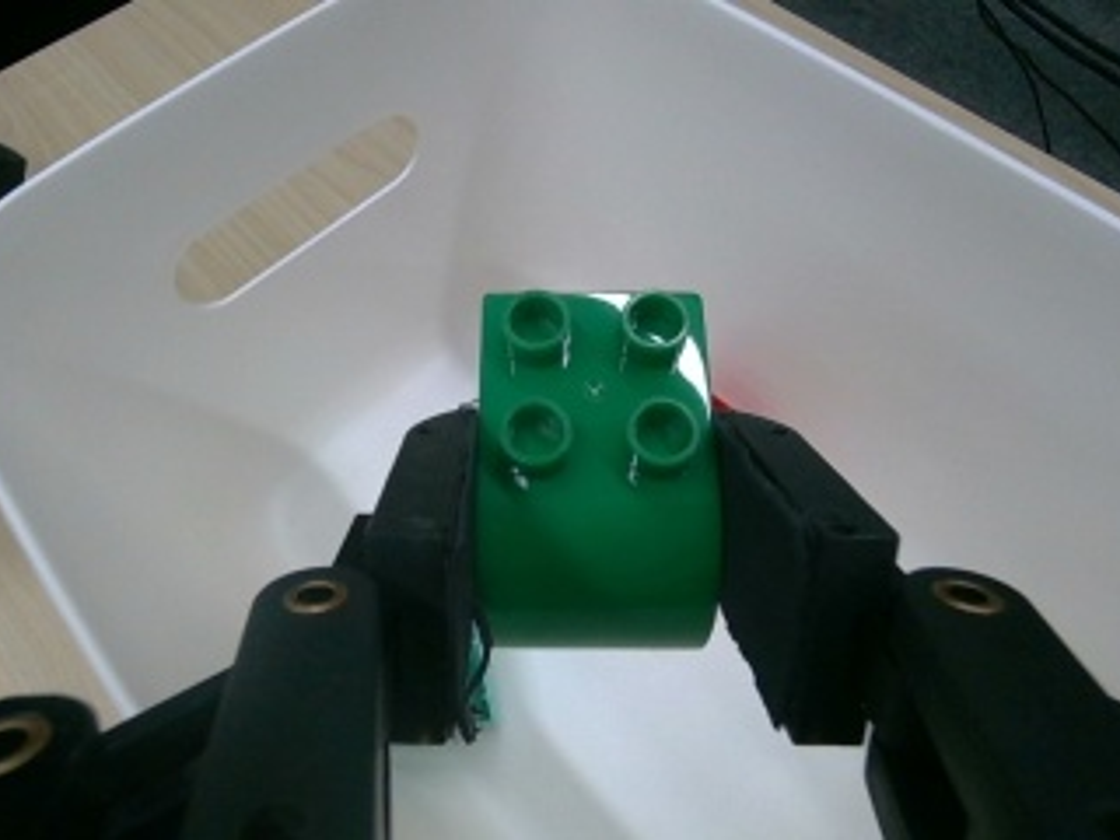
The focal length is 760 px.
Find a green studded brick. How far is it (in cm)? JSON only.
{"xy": [593, 474], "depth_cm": 9.7}
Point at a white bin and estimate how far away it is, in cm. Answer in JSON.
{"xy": [911, 316], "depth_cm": 19.3}
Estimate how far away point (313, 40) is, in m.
0.185
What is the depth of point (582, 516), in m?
0.095
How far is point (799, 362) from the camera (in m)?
0.236
